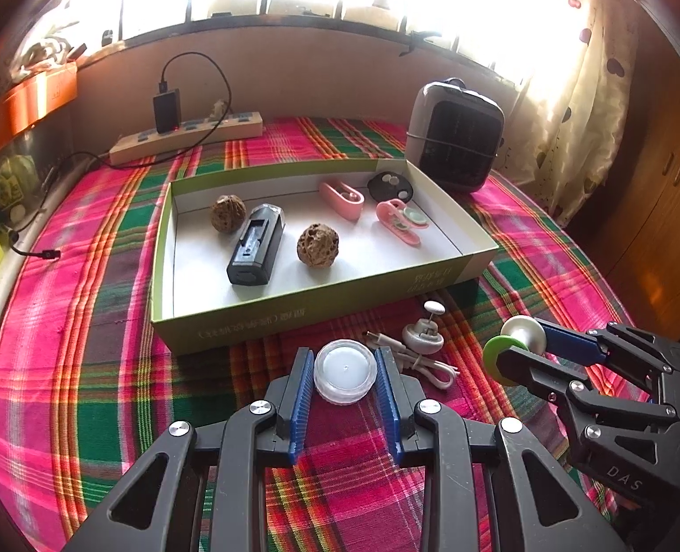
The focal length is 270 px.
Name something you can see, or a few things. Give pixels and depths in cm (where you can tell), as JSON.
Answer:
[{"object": "black round fob", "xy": [389, 186], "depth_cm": 25.3}, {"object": "green-and-white shallow box", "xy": [298, 310], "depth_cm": 14.4}, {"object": "white cable", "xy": [425, 367]}, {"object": "white suction knob", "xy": [425, 333], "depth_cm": 14.9}, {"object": "round clear-white lidded case", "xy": [344, 369]}, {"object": "black charger", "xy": [166, 112], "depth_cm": 29.4}]

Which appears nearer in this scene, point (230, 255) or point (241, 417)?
point (241, 417)

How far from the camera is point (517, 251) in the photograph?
25.9 cm

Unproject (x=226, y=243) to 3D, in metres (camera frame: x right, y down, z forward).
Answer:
(-0.088, -0.025, 0.198)

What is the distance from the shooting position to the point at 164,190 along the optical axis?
0.245 metres

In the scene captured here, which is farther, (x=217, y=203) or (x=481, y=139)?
(x=481, y=139)

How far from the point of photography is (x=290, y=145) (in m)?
0.356

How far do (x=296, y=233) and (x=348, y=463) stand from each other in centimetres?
16.9

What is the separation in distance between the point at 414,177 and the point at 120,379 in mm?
309

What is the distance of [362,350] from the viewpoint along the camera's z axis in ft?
0.387

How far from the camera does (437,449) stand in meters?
0.058

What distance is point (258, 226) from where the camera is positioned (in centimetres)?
18.6

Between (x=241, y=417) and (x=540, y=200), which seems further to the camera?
(x=540, y=200)

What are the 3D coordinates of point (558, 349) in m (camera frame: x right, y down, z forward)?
(0.132, 0.043, 0.121)

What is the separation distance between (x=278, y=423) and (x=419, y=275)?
0.126 metres

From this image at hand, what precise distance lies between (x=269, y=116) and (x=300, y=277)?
16.69 inches

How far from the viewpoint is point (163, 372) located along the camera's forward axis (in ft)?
0.410

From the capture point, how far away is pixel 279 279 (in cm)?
18.1
